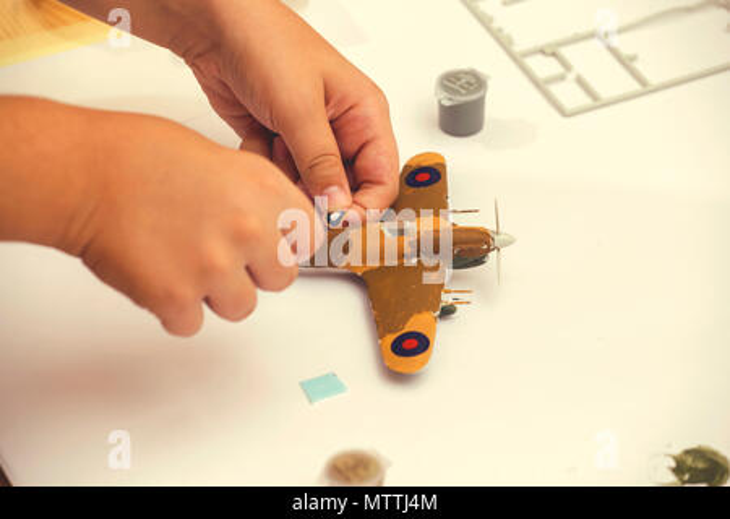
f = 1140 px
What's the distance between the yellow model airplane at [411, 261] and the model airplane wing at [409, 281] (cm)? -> around 1.5 cm
